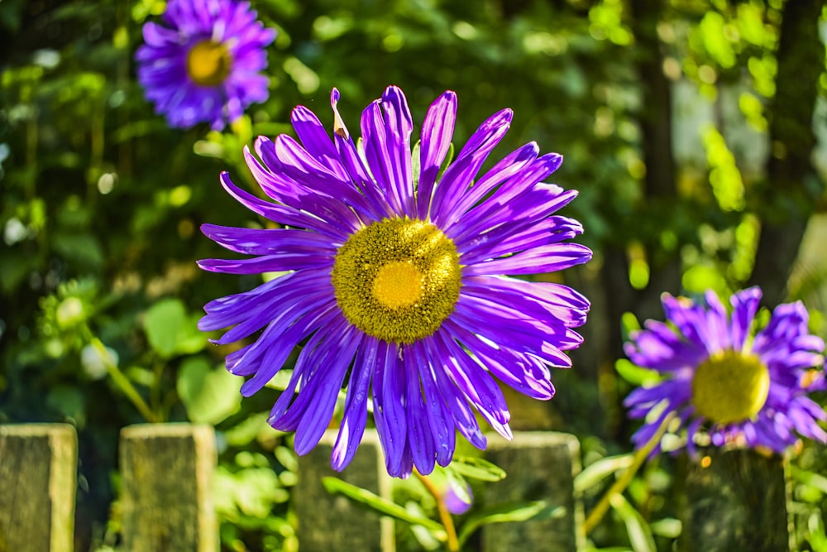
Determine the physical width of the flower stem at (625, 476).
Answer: Around 0.3 centimeters.
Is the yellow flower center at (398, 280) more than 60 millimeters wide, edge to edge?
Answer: Nope.
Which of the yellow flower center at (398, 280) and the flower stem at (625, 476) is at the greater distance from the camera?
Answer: The flower stem.
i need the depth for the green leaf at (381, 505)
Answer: Around 30.4 centimeters.
